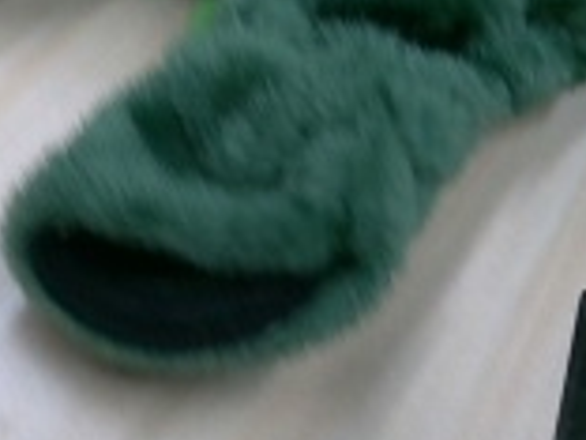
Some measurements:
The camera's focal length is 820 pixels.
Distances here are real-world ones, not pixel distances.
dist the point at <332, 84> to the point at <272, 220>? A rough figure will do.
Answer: 0.03 meters.
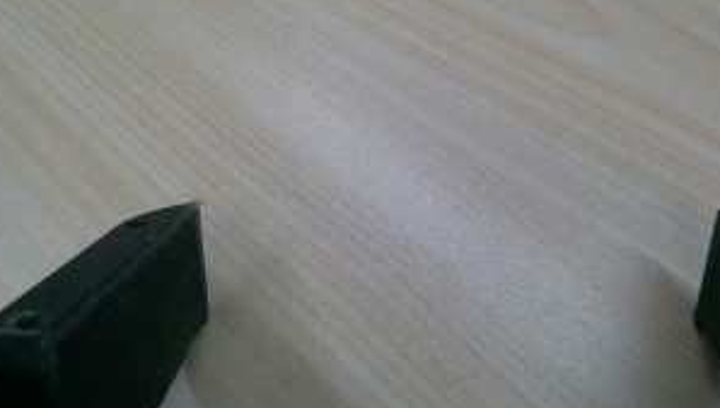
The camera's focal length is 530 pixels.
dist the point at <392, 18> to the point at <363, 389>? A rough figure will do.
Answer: 0.09 meters.
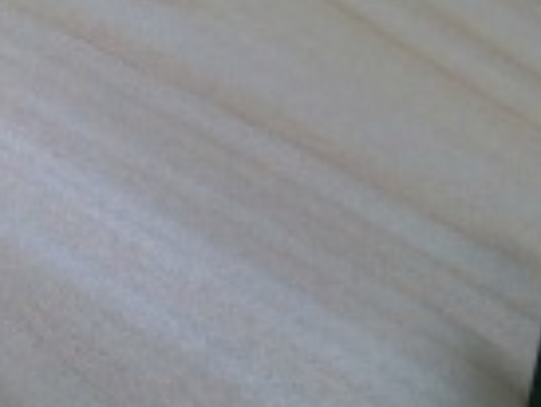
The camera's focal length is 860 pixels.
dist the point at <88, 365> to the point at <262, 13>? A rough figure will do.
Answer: 0.06 meters.
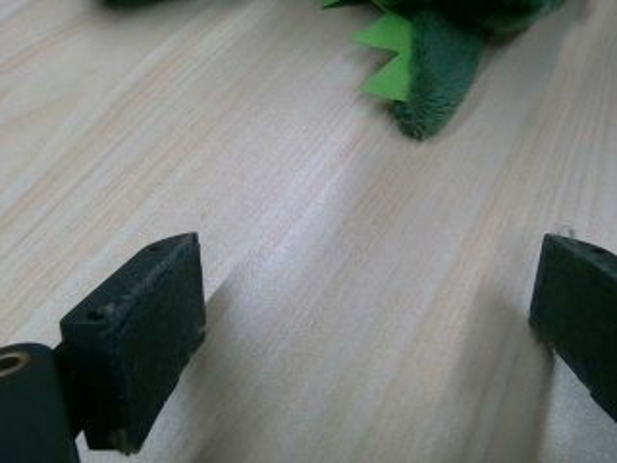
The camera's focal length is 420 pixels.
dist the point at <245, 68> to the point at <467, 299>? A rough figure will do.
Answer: 0.10 meters.
